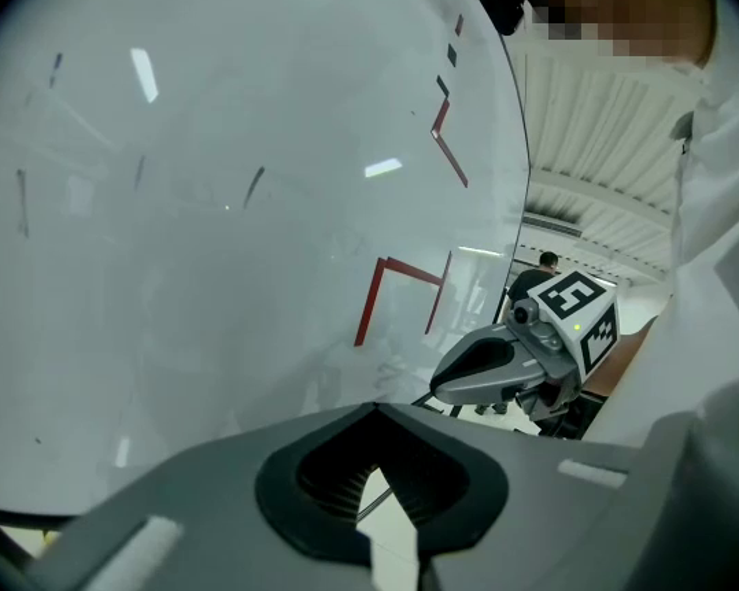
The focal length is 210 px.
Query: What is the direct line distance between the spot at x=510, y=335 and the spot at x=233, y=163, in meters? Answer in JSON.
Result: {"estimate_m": 0.268}
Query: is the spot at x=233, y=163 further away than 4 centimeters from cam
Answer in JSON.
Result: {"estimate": true}
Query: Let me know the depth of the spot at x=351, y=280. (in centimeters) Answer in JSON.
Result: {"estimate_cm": 15.7}
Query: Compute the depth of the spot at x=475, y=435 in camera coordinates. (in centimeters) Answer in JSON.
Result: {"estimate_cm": 6.0}
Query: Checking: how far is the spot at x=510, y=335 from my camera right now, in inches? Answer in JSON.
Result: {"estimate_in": 7.7}
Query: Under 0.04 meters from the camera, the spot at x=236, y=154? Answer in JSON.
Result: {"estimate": false}
